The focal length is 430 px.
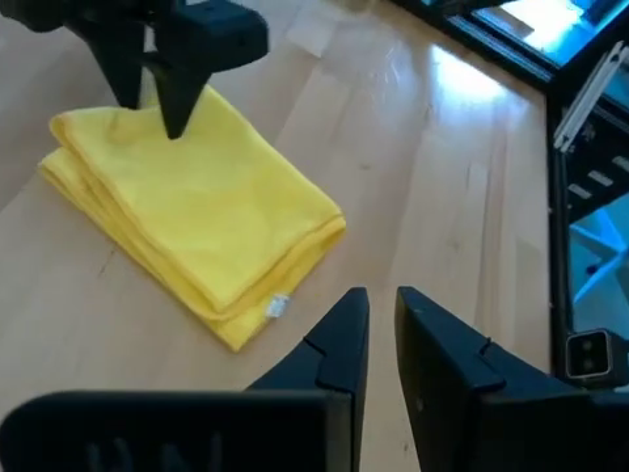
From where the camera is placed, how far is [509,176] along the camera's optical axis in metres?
0.522

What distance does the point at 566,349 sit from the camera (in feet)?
1.316

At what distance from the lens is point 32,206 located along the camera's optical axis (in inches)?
11.94

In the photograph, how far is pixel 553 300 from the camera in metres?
0.450

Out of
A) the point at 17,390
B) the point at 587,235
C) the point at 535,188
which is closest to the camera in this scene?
the point at 17,390

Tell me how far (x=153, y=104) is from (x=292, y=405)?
0.384m

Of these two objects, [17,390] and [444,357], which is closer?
[444,357]

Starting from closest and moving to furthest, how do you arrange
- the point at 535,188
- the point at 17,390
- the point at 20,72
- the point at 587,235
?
the point at 17,390, the point at 20,72, the point at 535,188, the point at 587,235

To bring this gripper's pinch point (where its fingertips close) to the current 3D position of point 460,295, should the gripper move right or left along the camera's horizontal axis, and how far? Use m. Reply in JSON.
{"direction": "right", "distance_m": 0.126}

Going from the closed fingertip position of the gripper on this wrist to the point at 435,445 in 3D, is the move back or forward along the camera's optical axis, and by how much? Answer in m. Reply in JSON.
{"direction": "back", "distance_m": 0.036}

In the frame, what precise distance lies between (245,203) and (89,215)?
0.115 meters

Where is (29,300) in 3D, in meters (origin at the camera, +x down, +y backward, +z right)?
(0.041, -0.276, -0.180)

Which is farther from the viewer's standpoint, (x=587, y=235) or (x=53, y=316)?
(x=587, y=235)

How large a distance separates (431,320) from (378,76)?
482mm

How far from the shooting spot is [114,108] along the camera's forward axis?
1.143 feet

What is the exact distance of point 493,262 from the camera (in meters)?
0.442

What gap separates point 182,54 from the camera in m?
0.254

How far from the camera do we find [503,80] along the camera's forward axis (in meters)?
0.627

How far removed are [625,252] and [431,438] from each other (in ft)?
6.430

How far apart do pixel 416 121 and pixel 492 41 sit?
250 millimetres

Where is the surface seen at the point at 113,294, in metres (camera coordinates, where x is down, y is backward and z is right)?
(0.040, -0.296, -0.136)

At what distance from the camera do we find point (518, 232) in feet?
1.570

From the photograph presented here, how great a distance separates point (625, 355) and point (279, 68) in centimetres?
43.9

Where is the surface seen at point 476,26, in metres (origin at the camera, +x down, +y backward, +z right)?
(-0.318, -0.629, 0.246)

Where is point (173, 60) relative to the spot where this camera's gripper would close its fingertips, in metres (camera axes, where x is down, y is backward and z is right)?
(-0.126, -0.153, -0.101)

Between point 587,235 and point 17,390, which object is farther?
point 587,235

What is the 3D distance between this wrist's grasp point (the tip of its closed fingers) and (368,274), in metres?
0.271
